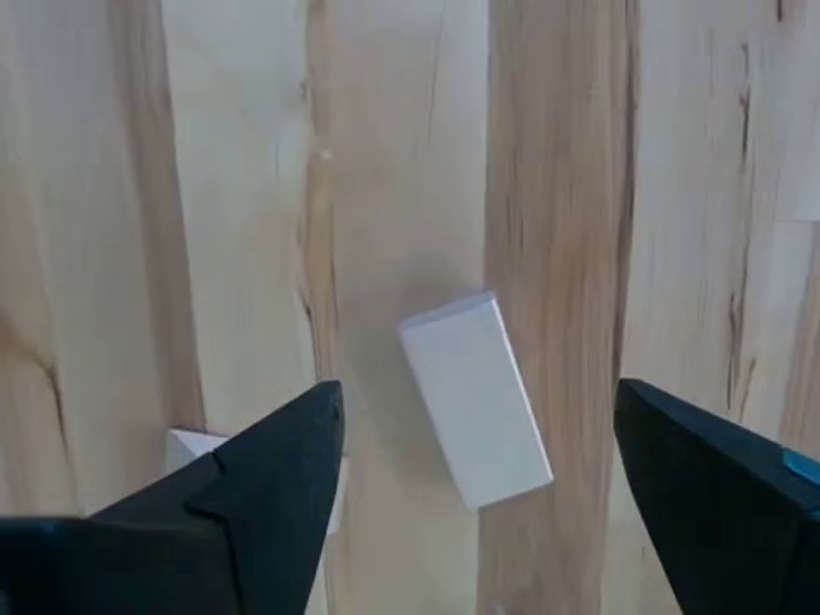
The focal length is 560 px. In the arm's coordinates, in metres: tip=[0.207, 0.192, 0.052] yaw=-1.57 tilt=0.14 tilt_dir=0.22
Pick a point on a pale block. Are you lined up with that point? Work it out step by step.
Pale block: pixel (472, 424)
Going straight down, the gripper lands at: (473, 335)
Offset right in the picture ≈ 0.000 m
Offset up in the picture ≈ -0.027 m
Picture right, in the arm's axes = (cos(yaw), sin(yaw)) = (cos(-1.57), sin(-1.57)) = (0.001, -1.000)
Picture up, in the arm's axes = (-sin(yaw), cos(yaw)) = (1.000, 0.001)
Move = offset right × picture right + offset up × picture up = 0.000 × (0.001, -1.000) + (-0.027) × (1.000, 0.001) = (-0.027, 0.000) m
New position = tip + move = (0.207, 0.192) + (-0.027, 0.000) = (0.180, 0.192) m
Distance to move = √((-0.027)² + 0.000²) = 0.027 m
Lined up (within 0.02 m)? 0.027 ≥ 0.02, so no
